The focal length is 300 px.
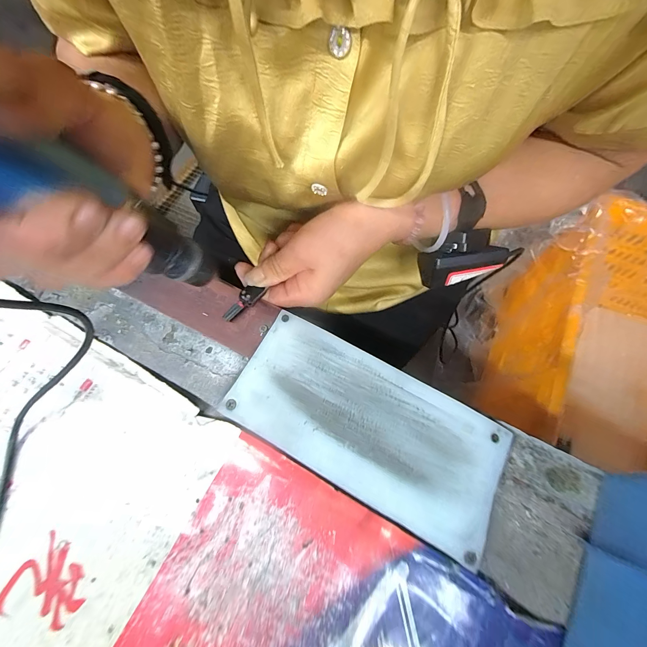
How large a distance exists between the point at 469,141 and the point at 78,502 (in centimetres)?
34.3

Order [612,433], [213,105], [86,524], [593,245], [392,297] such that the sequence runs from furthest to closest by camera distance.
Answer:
[612,433] → [593,245] → [392,297] → [86,524] → [213,105]

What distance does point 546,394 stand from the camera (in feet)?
1.26

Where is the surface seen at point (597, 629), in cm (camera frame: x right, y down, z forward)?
(15.2, 17.0, 16.8)

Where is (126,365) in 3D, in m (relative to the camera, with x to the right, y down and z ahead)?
(-0.160, 0.035, 0.246)

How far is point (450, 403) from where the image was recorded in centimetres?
22.5

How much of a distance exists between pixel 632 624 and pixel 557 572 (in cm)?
4.6

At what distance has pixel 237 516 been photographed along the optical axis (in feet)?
0.68

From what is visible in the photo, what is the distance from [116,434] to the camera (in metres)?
0.23

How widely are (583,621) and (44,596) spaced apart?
335mm

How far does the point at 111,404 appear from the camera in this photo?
0.24m

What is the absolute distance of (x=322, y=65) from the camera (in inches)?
6.56

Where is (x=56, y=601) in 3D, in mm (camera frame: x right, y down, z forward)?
(-173, 180, 196)

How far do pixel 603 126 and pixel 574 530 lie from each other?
263 mm

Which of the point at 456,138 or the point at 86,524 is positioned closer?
the point at 456,138

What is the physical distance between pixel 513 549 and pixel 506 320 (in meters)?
0.48

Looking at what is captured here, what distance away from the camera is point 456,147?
166 millimetres

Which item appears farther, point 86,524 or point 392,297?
point 392,297

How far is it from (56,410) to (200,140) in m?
0.23

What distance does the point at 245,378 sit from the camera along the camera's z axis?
235 millimetres

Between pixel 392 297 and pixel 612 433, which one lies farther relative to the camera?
pixel 612 433

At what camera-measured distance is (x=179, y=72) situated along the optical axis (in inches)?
6.65

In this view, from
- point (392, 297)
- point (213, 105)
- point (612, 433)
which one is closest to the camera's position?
point (213, 105)
